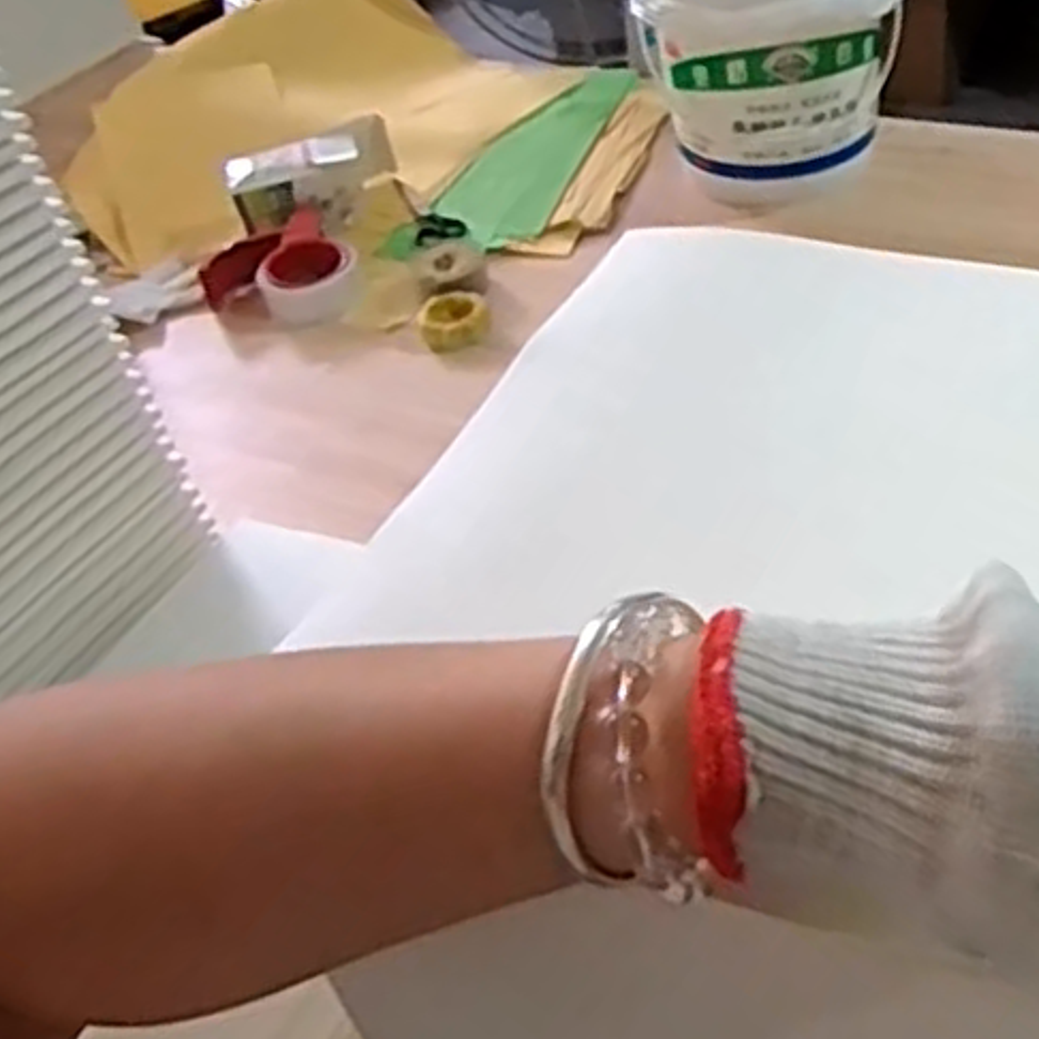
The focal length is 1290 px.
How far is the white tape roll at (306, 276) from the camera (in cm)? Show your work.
Opposite edges: (255, 281), (355, 281)
Physical size ≈ 9.9 cm
Apparent size = 355 - 255 = 100 px
Distance from the camera = focal length * physical size / apparent size = 1290 * 9.9 / 100 = 127.7 cm
